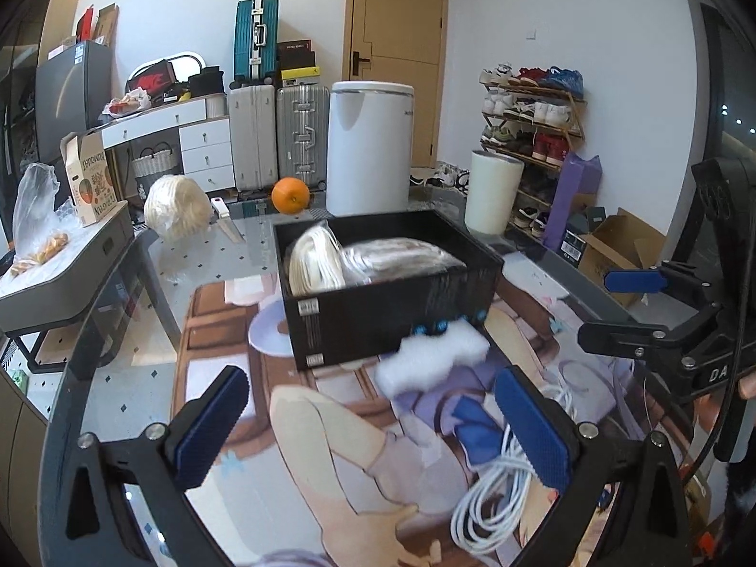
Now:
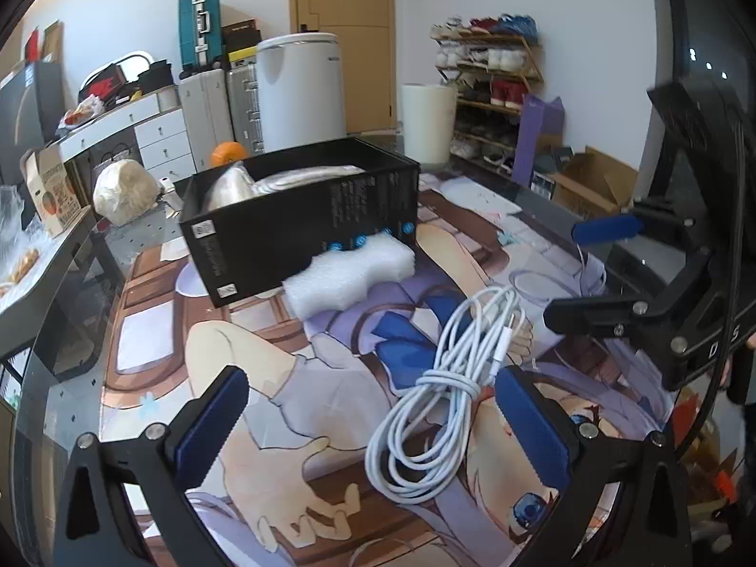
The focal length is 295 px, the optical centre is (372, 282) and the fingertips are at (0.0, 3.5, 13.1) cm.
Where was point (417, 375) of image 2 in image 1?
[490, 456]
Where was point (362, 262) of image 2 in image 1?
[447, 350]
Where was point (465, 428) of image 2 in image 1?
[524, 499]
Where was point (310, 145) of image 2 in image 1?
[393, 213]
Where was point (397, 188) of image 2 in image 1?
[483, 282]
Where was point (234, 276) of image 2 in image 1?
[324, 347]
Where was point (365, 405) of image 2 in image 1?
[447, 479]
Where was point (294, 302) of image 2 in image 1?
[388, 384]
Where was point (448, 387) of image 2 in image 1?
[515, 468]
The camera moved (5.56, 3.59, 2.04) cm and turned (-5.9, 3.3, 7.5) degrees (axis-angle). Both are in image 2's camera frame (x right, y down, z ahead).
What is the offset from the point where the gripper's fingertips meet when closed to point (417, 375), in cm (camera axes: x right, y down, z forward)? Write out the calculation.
Same point in image 1: (490, 456)
Lens distortion: too large to triangulate
Depth by eye: about 15.6 cm
Right of the camera: about 2.5 cm
Down from the camera: about 5.2 cm
Offset = (right, down, depth) - fingertips = (2.5, 5.2, 15.6) - (0.0, 3.5, 13.1) = (2.5, 1.7, 2.5) cm
Between the fingers? no
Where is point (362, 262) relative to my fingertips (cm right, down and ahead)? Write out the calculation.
Same point in image 1: (447, 350)
Lens distortion: small
With the camera's turn undone = (447, 350) rotated by (5.9, -3.3, -7.5) degrees = (434, 309)
Shift in x = 434 - 362 = 72 px
Pixels from centre = 434 - 372 = 62 px
Depth = (focal length * move right - pixels from centre * move ahead) / shift = (295 * 5.56 - 62 * 2.04) / 72 = (1640.2 - 126.48) / 72 = 1513.72 / 72 = 21.0 cm
Right of the camera = (x - centre x) * depth / focal length = (362 - 372) * 21.0 / 295 = -0.7 cm
Down from the camera = (y - centre y) * depth / focal length = (262 - 282) * 21.0 / 295 = -1.4 cm
Offset = (right, down, depth) - fingertips = (-0.7, -1.4, 21.0) - (0.0, 3.5, 13.1) = (-0.7, -4.9, 7.9) cm
Between the fingers? no
